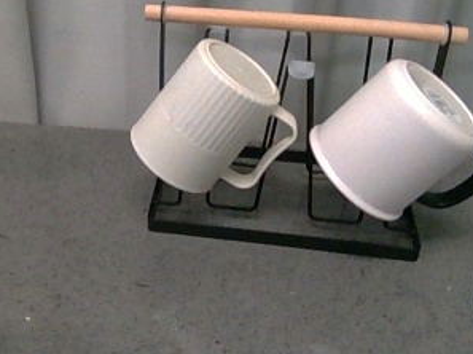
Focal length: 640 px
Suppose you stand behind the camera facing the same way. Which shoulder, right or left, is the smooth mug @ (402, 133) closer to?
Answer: right
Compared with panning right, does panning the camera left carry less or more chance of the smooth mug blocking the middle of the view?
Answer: less
